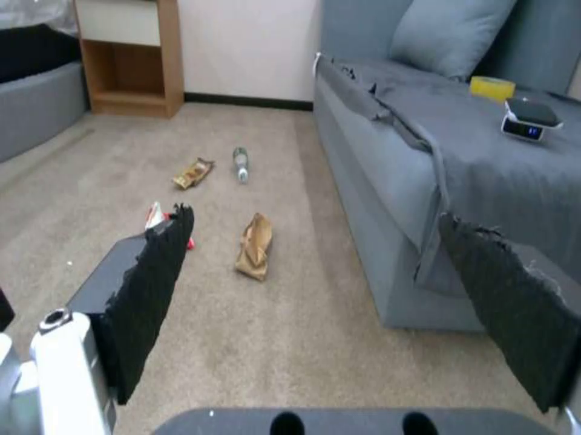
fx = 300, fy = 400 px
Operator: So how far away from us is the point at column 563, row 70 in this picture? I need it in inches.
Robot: Maybe 39.4 inches.
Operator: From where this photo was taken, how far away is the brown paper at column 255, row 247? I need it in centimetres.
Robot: Approximately 75.4 centimetres.
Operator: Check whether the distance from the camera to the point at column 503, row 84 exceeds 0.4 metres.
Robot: Yes
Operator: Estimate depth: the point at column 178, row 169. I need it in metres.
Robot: I'd say 1.141 metres.
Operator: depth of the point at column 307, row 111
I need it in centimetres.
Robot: 194.6 centimetres, roughly.
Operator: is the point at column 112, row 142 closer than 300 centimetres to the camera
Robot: Yes
